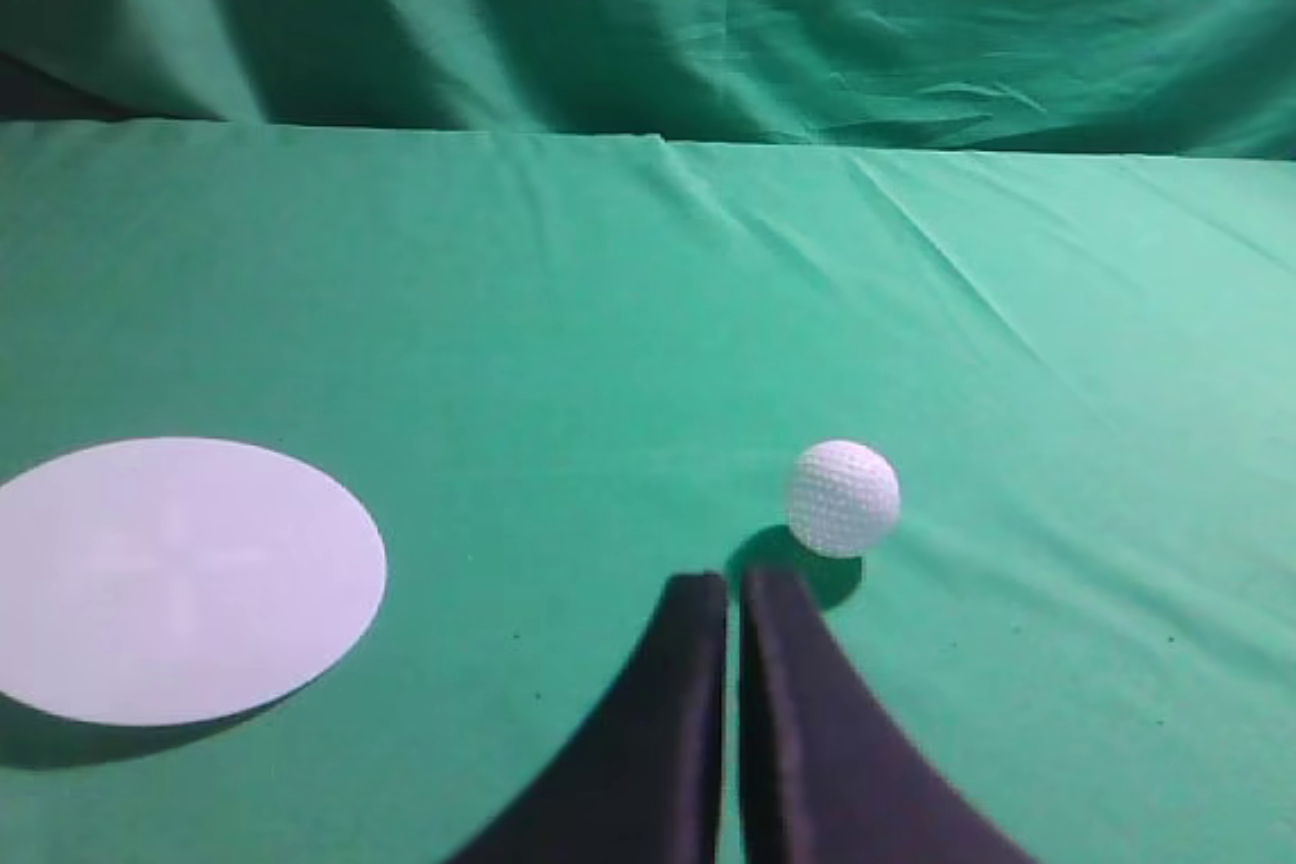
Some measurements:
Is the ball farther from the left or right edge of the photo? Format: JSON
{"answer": "left"}
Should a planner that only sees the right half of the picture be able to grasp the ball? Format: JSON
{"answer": "yes"}
